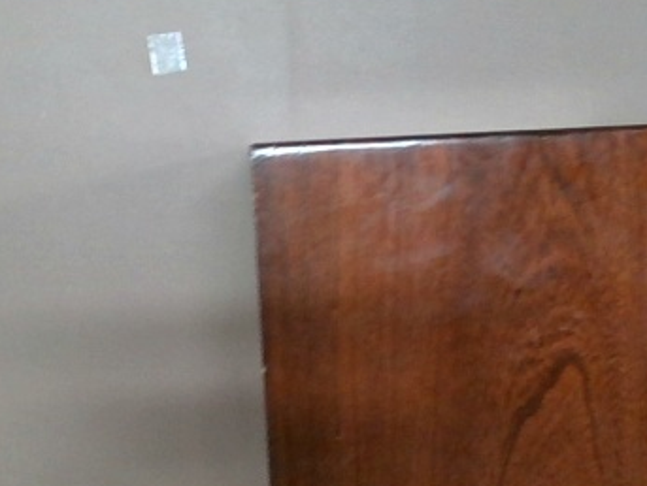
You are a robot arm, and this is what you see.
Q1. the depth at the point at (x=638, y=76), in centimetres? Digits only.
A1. 58

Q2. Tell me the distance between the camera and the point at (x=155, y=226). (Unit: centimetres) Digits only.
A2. 56

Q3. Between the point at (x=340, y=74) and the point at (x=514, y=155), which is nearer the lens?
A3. point at (x=514, y=155)

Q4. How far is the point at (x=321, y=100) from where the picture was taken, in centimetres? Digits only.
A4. 56

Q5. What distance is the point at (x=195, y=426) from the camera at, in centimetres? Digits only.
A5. 58

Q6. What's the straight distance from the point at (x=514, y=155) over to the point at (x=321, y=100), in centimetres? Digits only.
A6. 23

